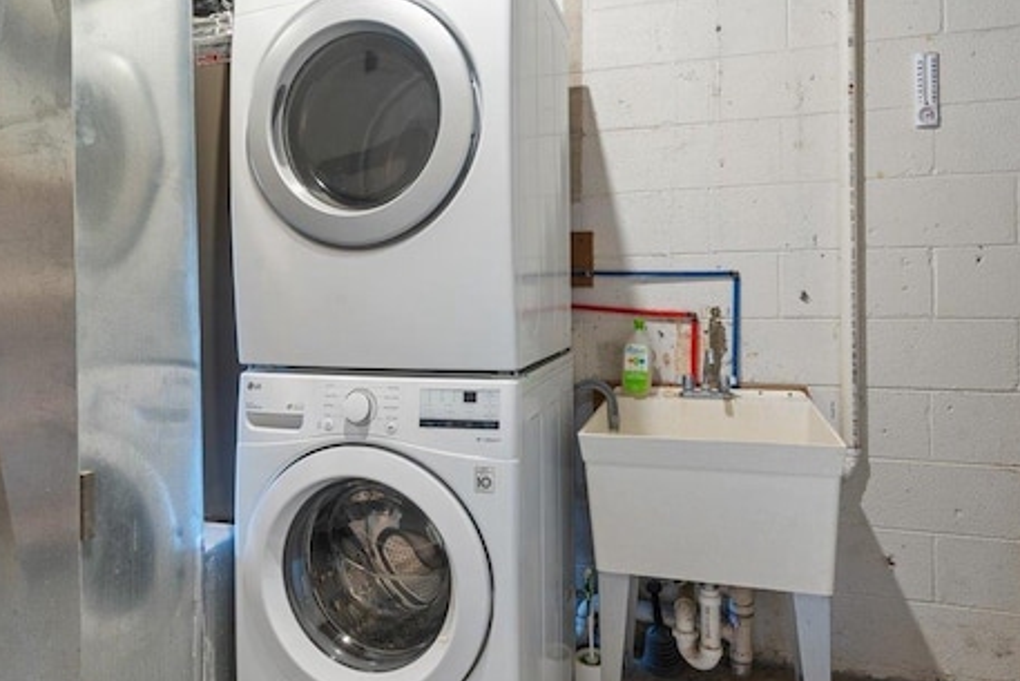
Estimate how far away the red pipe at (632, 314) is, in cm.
198.7
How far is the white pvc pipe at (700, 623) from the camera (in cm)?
175.2
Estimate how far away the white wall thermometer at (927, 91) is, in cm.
180.6
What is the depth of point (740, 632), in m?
1.824
